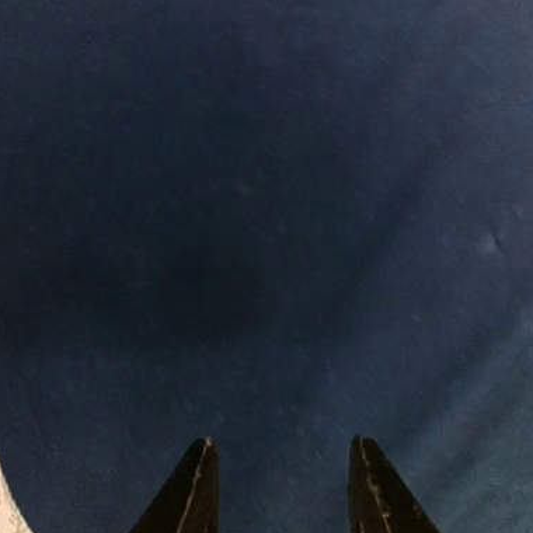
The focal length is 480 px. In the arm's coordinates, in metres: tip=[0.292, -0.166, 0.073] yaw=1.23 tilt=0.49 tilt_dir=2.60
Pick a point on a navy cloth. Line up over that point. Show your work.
Navy cloth: at (254, 198)
Going straight down, the gripper lands at: (264, 368)
Offset right in the image ≈ -0.003 m
Offset up in the image ≈ 0.060 m
Image right, in the arm's axes = (cos(yaw), sin(yaw)) = (cos(1.23), sin(1.23)) = (0.334, 0.942)
Image up, in the arm's axes = (-sin(yaw), cos(yaw)) = (-0.942, 0.334)
Move = offset right * image right + offset up * image up = -0.003 * (0.334, 0.942) + 0.060 * (-0.942, 0.334) = (-0.058, 0.017) m
Target = tip + move = (0.292, -0.166) + (-0.058, 0.017) = (0.234, -0.149) m
Length of the move = sqrt((-0.058)^2 + 0.017^2) = 0.060 m
Already lined up (within 0.02 m)? 0.060 >= 0.02, so no
